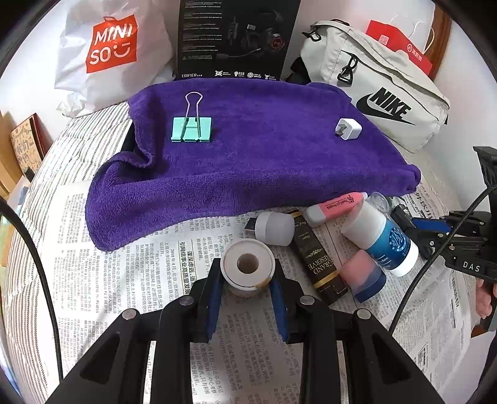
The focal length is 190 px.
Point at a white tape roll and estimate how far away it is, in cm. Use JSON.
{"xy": [248, 266], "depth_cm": 10.9}
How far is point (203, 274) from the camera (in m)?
0.123
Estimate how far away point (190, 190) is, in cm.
12.0
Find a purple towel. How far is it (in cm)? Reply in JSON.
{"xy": [248, 162], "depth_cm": 17.8}
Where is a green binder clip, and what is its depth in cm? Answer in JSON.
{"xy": [192, 129], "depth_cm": 17.8}
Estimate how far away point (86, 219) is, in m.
0.107
